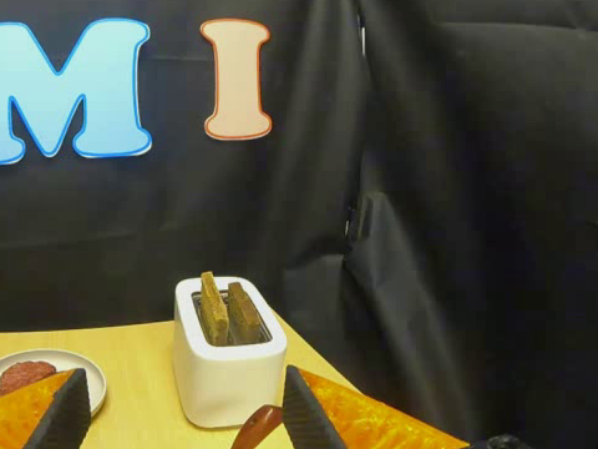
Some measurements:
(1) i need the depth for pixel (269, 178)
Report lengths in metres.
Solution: 0.965 metres.
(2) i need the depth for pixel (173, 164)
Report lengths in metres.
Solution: 0.793 metres.
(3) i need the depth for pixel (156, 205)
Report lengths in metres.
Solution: 0.787 metres.
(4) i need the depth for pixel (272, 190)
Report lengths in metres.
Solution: 0.975 metres.
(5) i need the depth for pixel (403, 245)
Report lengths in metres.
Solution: 0.971 metres.
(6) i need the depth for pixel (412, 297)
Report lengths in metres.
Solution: 0.935 metres.
